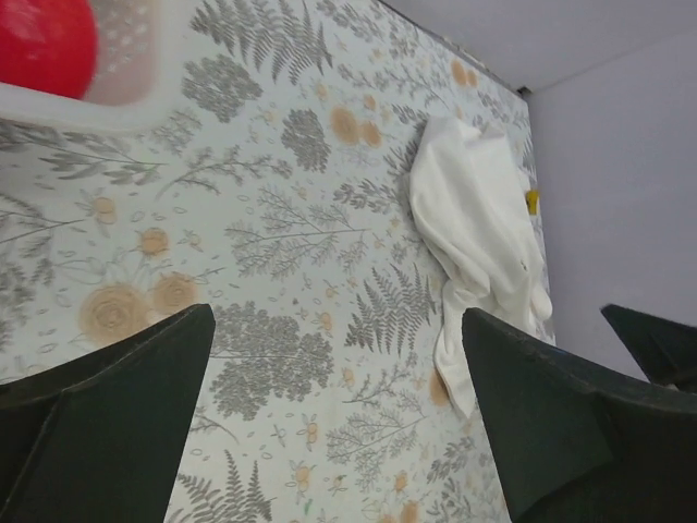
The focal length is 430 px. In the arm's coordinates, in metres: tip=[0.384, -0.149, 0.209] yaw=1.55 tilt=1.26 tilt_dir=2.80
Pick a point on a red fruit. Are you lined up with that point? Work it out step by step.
Red fruit: at (44, 44)
Spot straight below the gripper: (137, 342)
Offset right in the image ≈ -0.088 m
Offset up in the image ≈ 0.122 m
Image right, in the arm's axes = (cos(yaw), sin(yaw)) = (cos(1.55), sin(1.55)) = (0.021, 1.000)
Image up, in the arm's axes = (-sin(yaw), cos(yaw)) = (-1.000, 0.021)
Move = offset right * image right + offset up * image up = -0.088 * (0.021, 1.000) + 0.122 * (-1.000, 0.021) = (-0.124, -0.085) m
Goal = tip + move = (0.384, -0.149) + (-0.124, -0.085) = (0.260, -0.234) m
Distance to move = sqrt((-0.124)^2 + (-0.085)^2) = 0.150 m
Lined up (within 0.02 m)? 0.150 >= 0.02, so no
